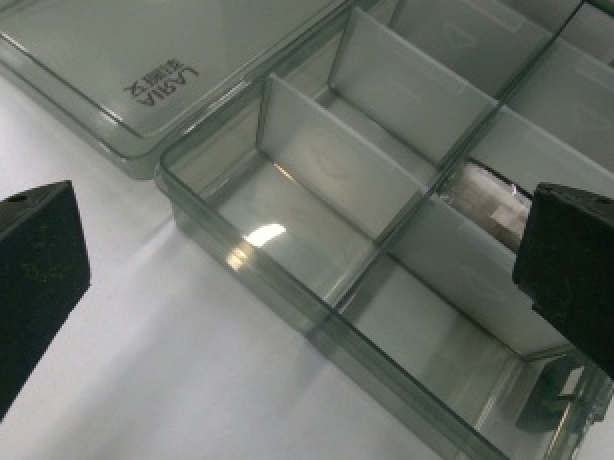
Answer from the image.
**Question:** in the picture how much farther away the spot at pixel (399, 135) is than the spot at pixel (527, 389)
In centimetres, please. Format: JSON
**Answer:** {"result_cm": 3.5}

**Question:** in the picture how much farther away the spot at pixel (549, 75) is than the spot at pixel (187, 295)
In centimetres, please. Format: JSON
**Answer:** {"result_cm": 3.7}

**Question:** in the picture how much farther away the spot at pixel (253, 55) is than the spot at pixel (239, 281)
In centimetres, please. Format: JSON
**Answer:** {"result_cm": 4.6}

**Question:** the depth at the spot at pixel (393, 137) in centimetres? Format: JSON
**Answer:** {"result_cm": 19.3}

